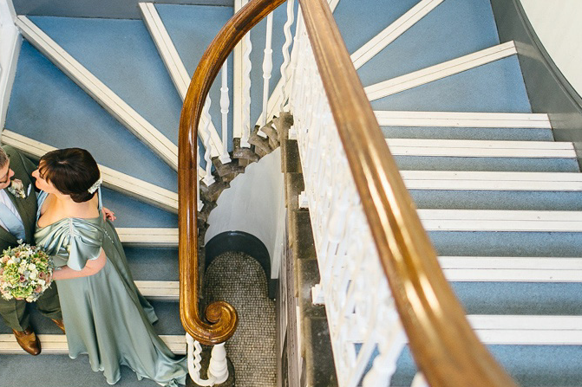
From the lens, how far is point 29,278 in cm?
264

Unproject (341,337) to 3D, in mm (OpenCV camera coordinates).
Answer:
(147, 422, 1862)

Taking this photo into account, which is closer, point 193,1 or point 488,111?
point 488,111

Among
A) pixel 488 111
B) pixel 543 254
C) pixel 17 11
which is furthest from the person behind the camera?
pixel 17 11

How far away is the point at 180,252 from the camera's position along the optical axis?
310 centimetres

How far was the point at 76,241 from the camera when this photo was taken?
273cm

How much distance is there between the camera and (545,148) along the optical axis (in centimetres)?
322

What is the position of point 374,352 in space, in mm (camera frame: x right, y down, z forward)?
(267, 514, 2054)

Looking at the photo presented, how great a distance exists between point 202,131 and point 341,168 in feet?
6.17

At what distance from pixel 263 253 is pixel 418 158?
7.89ft

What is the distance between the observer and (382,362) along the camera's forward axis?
4.39ft

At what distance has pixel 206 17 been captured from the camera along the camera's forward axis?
427cm

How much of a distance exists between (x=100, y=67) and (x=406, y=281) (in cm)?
341

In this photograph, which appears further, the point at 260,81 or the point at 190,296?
the point at 260,81

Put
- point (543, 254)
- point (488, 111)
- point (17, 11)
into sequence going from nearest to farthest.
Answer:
point (543, 254) < point (488, 111) < point (17, 11)

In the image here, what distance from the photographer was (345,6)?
13.7 ft

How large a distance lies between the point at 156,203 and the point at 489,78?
6.83 ft

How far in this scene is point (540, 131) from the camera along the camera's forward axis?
3420 millimetres

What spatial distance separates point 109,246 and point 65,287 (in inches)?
12.0

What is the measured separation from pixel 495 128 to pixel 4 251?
250cm

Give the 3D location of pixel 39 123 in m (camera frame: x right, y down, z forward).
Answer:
(-1.58, -0.44, 3.87)

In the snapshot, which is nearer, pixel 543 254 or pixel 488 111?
pixel 543 254

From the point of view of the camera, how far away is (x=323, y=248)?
2127mm
